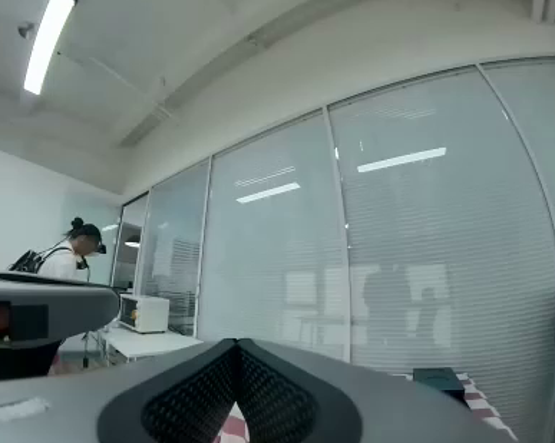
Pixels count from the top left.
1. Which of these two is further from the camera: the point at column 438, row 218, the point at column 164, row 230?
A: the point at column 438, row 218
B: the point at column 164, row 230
B
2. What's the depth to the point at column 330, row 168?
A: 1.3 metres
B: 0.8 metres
A
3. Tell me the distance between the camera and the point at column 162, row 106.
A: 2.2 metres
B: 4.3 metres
A
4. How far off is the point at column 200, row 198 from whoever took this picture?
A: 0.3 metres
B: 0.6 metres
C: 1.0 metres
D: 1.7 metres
D
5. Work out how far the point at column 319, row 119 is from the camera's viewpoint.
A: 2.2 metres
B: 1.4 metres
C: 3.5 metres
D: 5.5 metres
B
